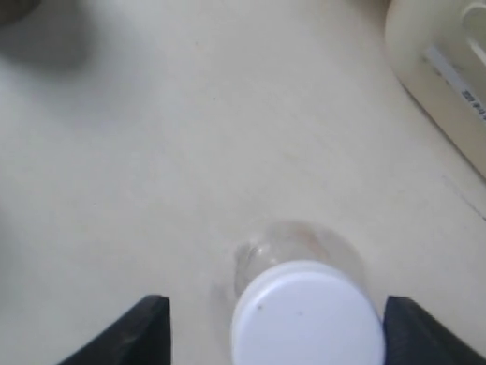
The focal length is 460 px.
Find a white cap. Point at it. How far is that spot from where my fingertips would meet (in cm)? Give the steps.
Where the fingertips would meet: pixel (279, 328), depth ~ 12.0 cm
White cap: pixel (308, 355), depth ~ 11.4 cm
Ahead = object depth - fingertip depth = 11.4 - 12.0 = -0.6 cm
Right of the fingertips ~ 0.7 cm
Down from the fingertips ~ 0.5 cm
Total distance = sqrt(ahead**2 + right**2 + down**2) = sqrt((-0.6)**2 + 0.7**2 + 0.5**2) = 1.0 cm
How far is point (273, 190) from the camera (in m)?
0.270
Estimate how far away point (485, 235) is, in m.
0.277
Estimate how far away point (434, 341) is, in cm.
9.4
